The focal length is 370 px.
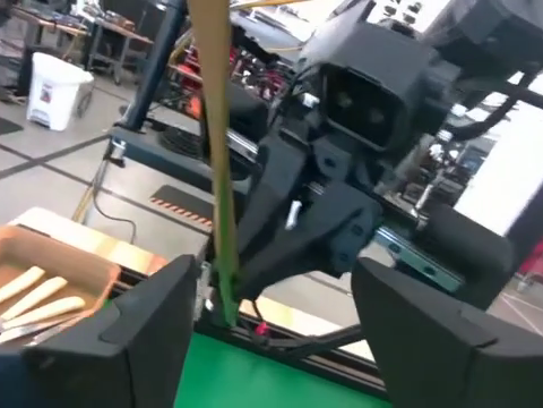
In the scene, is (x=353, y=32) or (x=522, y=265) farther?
(x=522, y=265)

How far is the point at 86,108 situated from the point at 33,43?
0.896 metres

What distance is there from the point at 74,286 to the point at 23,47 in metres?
4.629

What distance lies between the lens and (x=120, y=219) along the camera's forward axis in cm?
258.6

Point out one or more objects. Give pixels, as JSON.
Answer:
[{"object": "gold utensil", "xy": [214, 147]}]

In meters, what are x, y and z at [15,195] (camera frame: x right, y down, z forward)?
(-1.640, -0.055, 2.205)

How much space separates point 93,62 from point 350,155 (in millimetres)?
5633

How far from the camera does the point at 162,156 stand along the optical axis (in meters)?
0.913

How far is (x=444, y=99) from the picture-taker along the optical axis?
173 mm

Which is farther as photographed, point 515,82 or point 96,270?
point 96,270

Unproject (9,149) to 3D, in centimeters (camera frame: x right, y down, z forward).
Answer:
(-203.2, -42.7, 267.1)

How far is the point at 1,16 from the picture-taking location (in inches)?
148.72

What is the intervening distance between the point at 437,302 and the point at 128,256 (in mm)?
682

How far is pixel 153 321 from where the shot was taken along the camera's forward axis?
6.8 cm

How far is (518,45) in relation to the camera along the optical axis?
7.90 inches

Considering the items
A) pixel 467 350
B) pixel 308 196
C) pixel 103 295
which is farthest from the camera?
pixel 103 295

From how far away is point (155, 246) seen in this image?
8.095 ft

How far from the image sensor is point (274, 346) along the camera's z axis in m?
0.616
